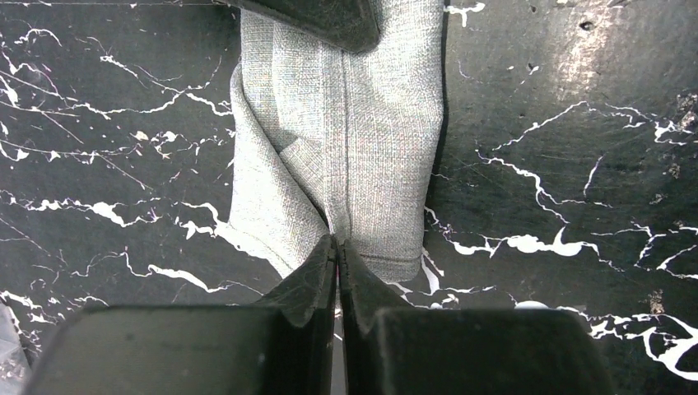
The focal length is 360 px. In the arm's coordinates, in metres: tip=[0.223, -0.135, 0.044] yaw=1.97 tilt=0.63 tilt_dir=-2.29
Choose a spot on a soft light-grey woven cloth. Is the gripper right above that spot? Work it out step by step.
Soft light-grey woven cloth: pixel (337, 111)
Going straight down, the gripper lands at: (345, 232)
Offset right in the image: about -0.006 m
Offset up in the image: about 0.052 m
Image right, in the arm's axes = (cos(yaw), sin(yaw)) = (cos(1.97), sin(1.97)) = (-0.389, 0.921)
Image up, in the arm's axes = (-sin(yaw), cos(yaw)) = (-0.921, -0.389)
Move = offset right * image right + offset up * image up = -0.006 * (-0.389, 0.921) + 0.052 * (-0.921, -0.389) = (-0.046, -0.026) m
Goal = tip + move = (0.223, -0.135) + (-0.046, -0.026) = (0.177, -0.161) m
Distance to move = sqrt((-0.046)^2 + (-0.026)^2) = 0.053 m
Lined up (within 0.02 m)? 0.053 >= 0.02, so no
